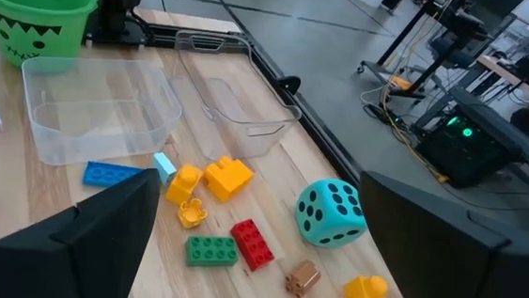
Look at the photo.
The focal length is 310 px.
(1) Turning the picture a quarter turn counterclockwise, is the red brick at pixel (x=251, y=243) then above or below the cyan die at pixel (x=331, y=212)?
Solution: Below.
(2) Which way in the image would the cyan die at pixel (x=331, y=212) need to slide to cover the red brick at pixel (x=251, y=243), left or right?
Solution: Left.
